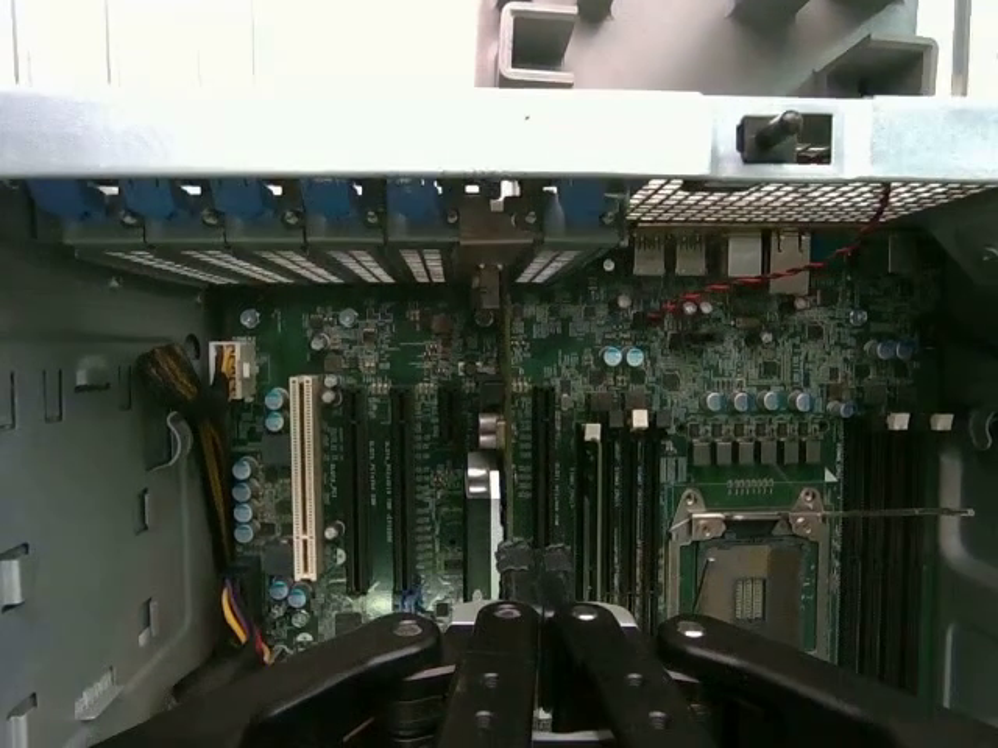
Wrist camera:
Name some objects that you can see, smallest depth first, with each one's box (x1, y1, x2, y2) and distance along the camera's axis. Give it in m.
black cable bundle: [137, 343, 234, 570]; 0.196 m
red wire: [649, 182, 890, 319]; 0.248 m
green motherboard: [221, 248, 936, 659]; 0.277 m

